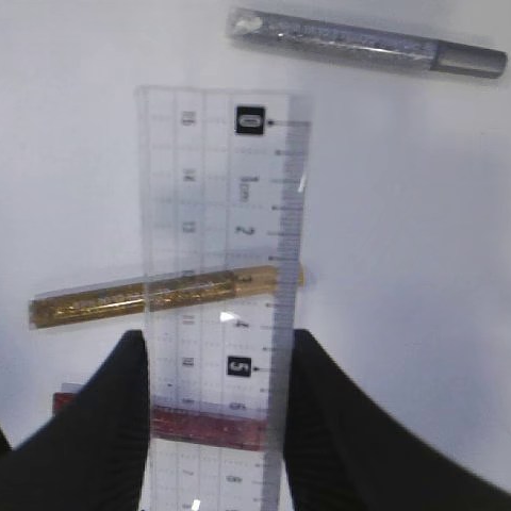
(1) What's the minimum gripper opening that fits around the silver pen at (365, 43) (centimetres)? Format: JSON
Solution: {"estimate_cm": 1.4}
(2) Estimate the distance from the camera to the gold pen at (163, 294). Give it in centimetres. Format: JSON
Solution: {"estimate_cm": 10.9}
(3) What is the maximum extent of the silver pen at (365, 43) (centimetres)? Format: JSON
Solution: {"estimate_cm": 13.0}
(4) Now find how far the gold pen at (163, 294) is from the red pen at (197, 423). Give it in centimetres. Format: JSON
Solution: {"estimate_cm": 3.2}
(5) Farther one, the red pen at (197, 423) or the silver pen at (365, 43)? Format: JSON
Solution: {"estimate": "silver pen"}
